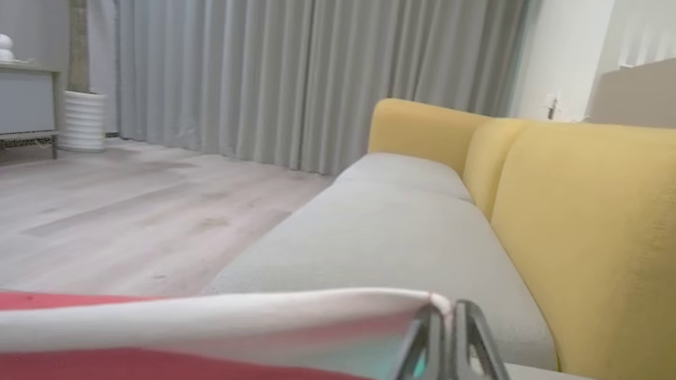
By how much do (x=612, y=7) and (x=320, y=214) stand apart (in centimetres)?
142.5

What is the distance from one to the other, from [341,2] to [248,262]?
3375mm

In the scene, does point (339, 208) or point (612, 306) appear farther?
point (339, 208)

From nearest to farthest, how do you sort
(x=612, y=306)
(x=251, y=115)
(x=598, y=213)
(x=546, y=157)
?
(x=612, y=306) → (x=598, y=213) → (x=546, y=157) → (x=251, y=115)

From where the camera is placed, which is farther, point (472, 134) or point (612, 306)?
point (472, 134)

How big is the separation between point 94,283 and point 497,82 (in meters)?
3.16

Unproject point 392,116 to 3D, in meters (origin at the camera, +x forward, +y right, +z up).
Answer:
(2.950, 0.337, 0.441)

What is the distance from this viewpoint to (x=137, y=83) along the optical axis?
4.17m

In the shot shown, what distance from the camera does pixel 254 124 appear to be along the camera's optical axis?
159.56 inches

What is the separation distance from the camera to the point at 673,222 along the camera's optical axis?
518 millimetres

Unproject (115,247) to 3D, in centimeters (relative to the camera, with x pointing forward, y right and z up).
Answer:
(178.3, -75.8, -21.0)

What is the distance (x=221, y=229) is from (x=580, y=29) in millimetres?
1813

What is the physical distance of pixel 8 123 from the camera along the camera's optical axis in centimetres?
275.2

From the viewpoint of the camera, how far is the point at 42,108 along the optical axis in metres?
2.97

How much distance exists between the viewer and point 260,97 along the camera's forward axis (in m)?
4.02

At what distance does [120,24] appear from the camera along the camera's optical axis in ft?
13.50

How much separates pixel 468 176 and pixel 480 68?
63.59 inches

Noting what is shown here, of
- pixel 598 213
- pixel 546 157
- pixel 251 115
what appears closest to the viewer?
pixel 598 213

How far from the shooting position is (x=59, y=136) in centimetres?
330.0

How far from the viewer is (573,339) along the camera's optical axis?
636mm

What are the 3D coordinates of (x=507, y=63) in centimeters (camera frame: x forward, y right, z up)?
(364.9, 131.7, 99.6)

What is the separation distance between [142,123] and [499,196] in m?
3.39
